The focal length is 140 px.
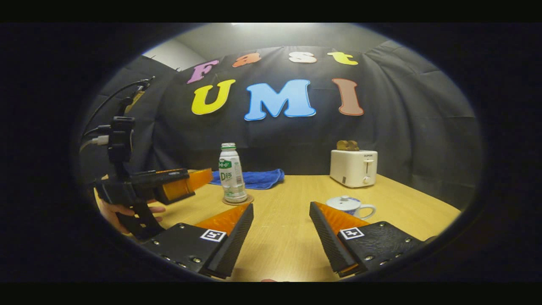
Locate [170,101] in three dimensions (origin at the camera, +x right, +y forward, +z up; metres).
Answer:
(-0.797, 0.747, 0.483)

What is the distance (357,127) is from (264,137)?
19.54 inches

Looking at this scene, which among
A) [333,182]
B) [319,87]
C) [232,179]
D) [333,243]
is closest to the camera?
[333,243]

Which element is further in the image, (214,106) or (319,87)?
(214,106)

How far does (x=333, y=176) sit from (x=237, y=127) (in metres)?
0.553

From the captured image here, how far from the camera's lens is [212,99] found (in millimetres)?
724

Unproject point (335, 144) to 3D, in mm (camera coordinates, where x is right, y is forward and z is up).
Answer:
(317, 621, 64)

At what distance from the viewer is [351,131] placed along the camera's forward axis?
602 millimetres

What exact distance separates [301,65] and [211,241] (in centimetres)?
94.4

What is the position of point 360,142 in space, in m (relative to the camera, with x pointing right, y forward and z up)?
(0.466, 0.599, 0.082)

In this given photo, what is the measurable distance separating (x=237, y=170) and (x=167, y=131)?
2.594 feet

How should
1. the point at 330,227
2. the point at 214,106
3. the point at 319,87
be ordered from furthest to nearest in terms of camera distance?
the point at 214,106 → the point at 319,87 → the point at 330,227

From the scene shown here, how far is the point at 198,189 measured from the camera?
0.439 m

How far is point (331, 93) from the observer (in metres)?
0.604

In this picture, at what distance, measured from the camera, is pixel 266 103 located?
2.162ft

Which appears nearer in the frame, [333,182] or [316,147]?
[333,182]

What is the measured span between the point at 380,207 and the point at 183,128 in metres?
1.021

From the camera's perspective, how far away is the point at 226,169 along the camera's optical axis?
12.42 inches

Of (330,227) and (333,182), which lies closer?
(330,227)

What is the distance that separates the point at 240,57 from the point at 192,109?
0.600 meters

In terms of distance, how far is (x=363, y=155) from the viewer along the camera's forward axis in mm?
379

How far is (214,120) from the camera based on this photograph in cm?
70.8

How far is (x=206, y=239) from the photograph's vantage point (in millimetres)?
63
